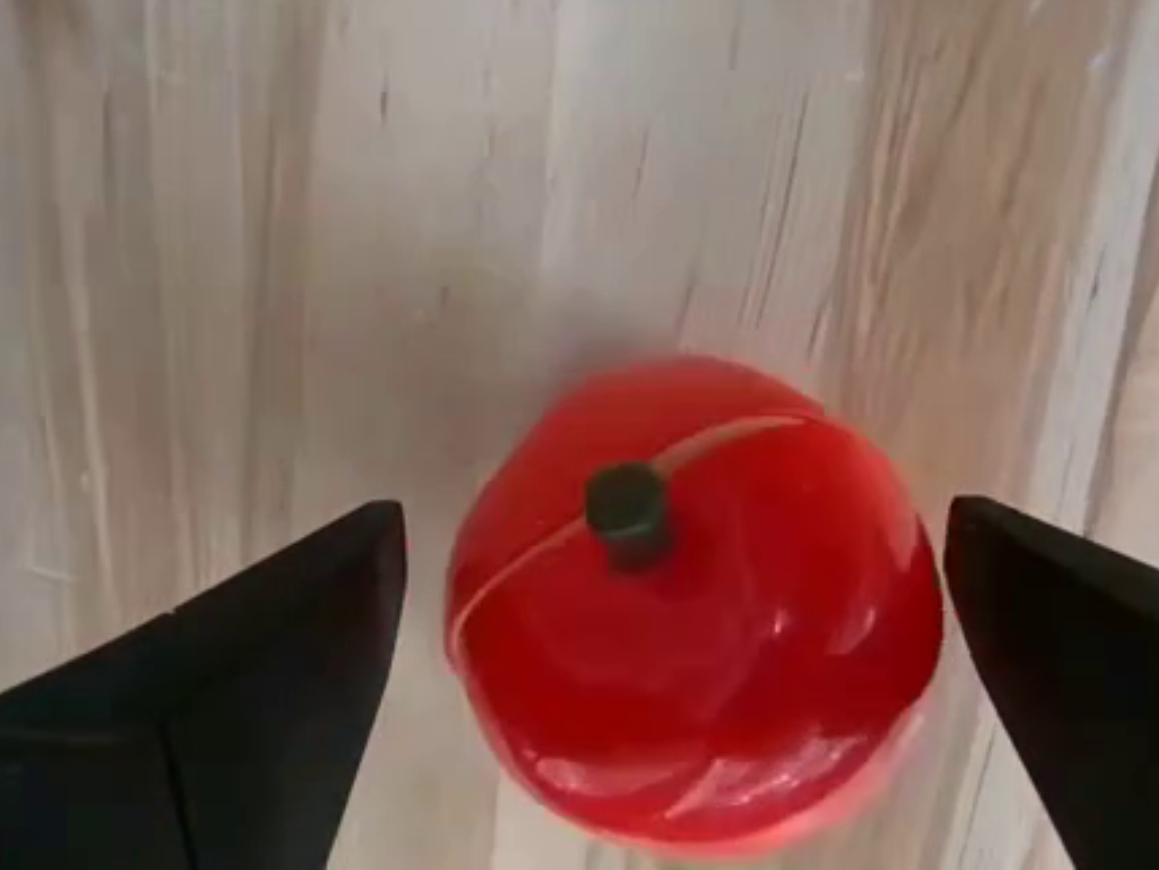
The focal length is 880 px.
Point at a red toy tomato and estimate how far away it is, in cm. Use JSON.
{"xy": [695, 603], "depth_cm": 9.3}
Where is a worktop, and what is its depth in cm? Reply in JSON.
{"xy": [104, 222], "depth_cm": 13.1}
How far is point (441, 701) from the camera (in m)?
0.145
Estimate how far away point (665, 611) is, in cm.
9.3
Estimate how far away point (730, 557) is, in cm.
9.3
